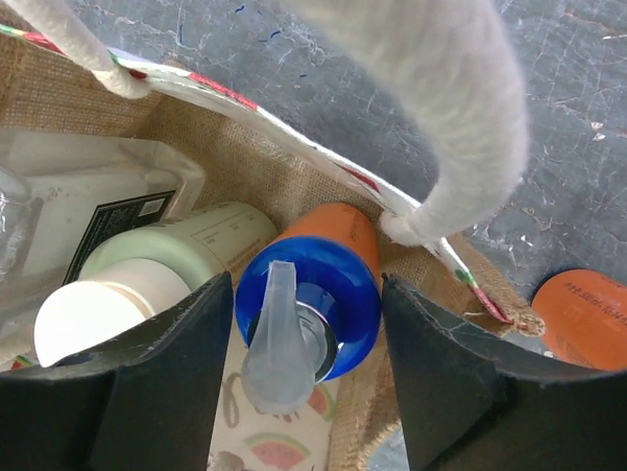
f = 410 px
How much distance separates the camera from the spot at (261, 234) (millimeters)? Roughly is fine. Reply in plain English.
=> The distance from the camera to the spot at (261, 234) comes out to 247 mm.
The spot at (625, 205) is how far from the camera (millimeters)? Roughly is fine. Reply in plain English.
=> The depth of the spot at (625, 205) is 252 mm.
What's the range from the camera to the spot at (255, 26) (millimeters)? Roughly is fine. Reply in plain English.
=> Judging by eye, the spot at (255, 26) is 261 mm from the camera.
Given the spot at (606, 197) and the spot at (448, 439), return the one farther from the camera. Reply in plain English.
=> When the spot at (606, 197) and the spot at (448, 439) are compared by camera distance, the farther is the spot at (606, 197).
